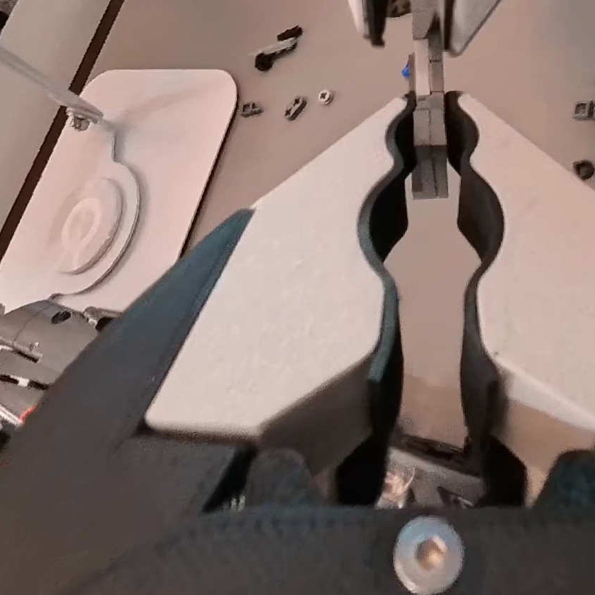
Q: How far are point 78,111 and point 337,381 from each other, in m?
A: 0.379 metres
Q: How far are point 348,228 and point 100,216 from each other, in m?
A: 0.324 metres
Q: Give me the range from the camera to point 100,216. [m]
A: 0.388 metres
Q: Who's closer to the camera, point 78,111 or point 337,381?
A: point 337,381
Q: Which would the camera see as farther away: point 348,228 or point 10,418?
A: point 10,418
